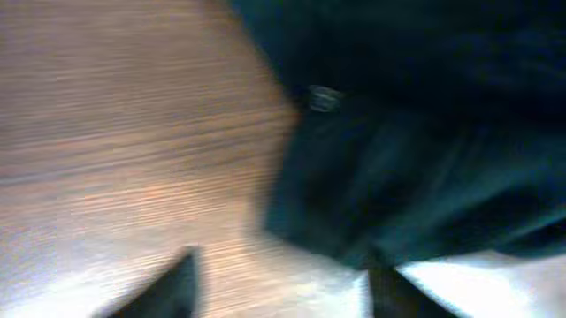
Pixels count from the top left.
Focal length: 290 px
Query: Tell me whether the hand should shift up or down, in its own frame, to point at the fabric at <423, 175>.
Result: down
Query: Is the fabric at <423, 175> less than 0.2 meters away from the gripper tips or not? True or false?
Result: true
